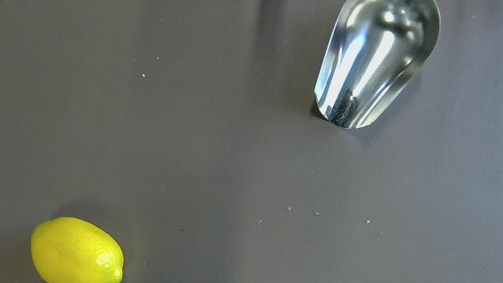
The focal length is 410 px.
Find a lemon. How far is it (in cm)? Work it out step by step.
Location: (77, 257)
Endpoints: (31, 238), (121, 276)
Size in pixels = √((121 - 31)² + (276 - 238)²) = 98 px
Actual size ≈ 8.6 cm
Distance from the camera = focal length · actual size / size in pixels = 410 · 8.6 / 98 = 36.0 cm
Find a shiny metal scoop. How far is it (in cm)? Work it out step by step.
Location: (384, 36)
Endpoints: (333, 29), (420, 66)
Size in pixels = √((420 - 333)² + (66 - 29)²) = 95 px
Actual size ≈ 9.0 cm
Distance from the camera = focal length · actual size / size in pixels = 410 · 9.0 / 95 = 38.8 cm
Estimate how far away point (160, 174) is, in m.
0.411
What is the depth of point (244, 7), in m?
0.423
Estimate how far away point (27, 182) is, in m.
0.414
